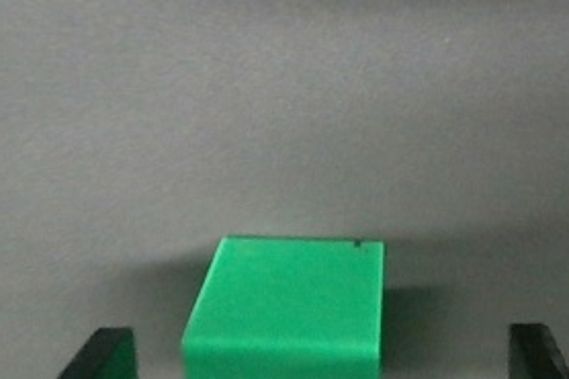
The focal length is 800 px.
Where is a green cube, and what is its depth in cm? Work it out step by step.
Location: (283, 328)
Edge pixels: (184, 362), (378, 368)
Apparent span = √((378 − 184)² + (368 − 362)²) = 194 px
Real span ≈ 3.3 cm
Depth = focal length × real span / apparent span = 800 × 3.3 / 194 = 13.6 cm
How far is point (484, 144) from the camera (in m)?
0.157
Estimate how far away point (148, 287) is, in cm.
17.2
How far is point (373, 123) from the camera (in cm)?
15.7
